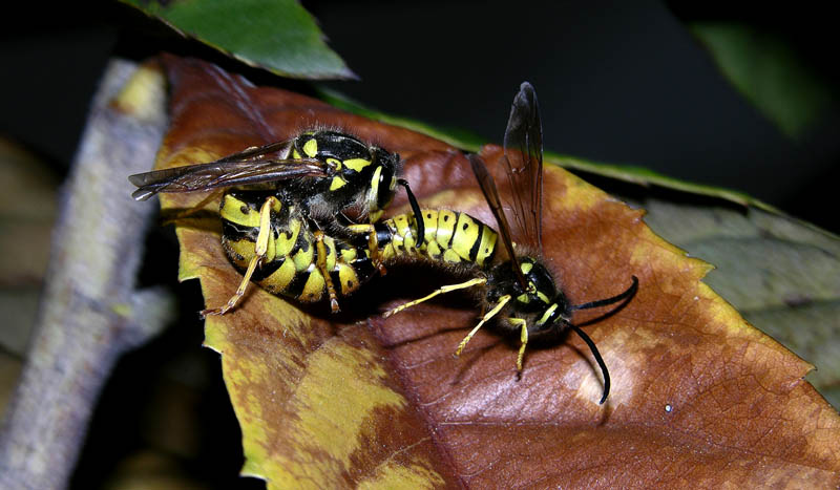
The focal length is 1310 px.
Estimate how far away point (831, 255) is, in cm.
9.3
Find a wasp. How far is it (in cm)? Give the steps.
Pixel: (521, 239)
Opposite edges: (515, 98), (603, 400)
Size in pixels = √((603 − 515)² + (400 − 98)²) = 315 px
True size ≈ 2.1 cm
Depth = focal length × true size ÷ size in pixels = 1310 × 2.1 ÷ 315 = 8.7 cm
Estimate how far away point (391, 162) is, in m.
0.09
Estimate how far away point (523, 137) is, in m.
0.09
